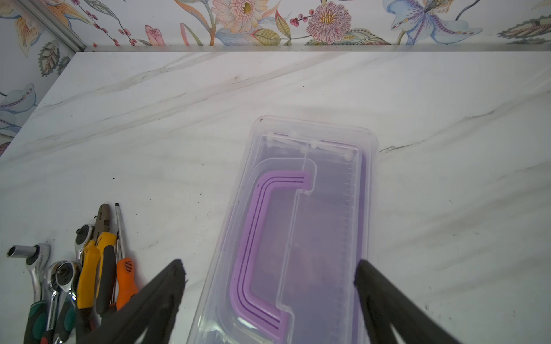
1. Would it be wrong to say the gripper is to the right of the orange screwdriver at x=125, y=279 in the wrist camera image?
No
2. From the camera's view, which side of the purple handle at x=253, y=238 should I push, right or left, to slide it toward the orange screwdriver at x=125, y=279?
Right
